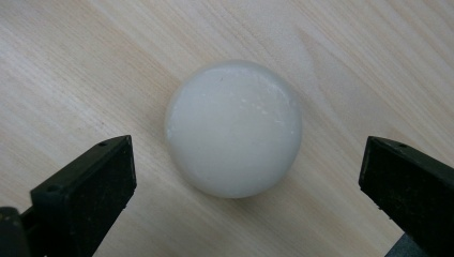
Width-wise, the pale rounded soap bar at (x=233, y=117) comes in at 6 cm.
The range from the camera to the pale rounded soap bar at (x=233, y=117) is 10 cm.
